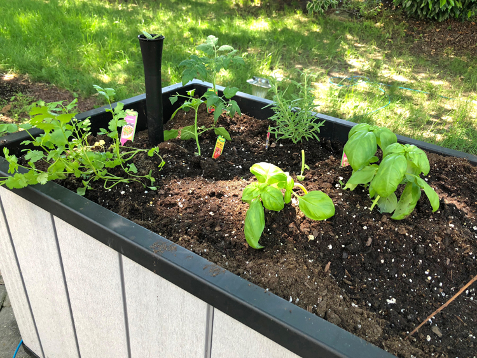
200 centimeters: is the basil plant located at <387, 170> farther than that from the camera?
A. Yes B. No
B.
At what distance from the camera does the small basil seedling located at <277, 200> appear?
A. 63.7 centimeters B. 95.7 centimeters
B.
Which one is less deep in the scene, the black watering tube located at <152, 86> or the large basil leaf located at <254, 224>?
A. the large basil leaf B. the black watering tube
A.
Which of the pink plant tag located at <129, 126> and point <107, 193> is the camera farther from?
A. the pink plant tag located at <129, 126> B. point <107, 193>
A.
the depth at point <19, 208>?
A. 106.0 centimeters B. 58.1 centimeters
A.
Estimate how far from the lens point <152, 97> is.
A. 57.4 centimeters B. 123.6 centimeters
B.
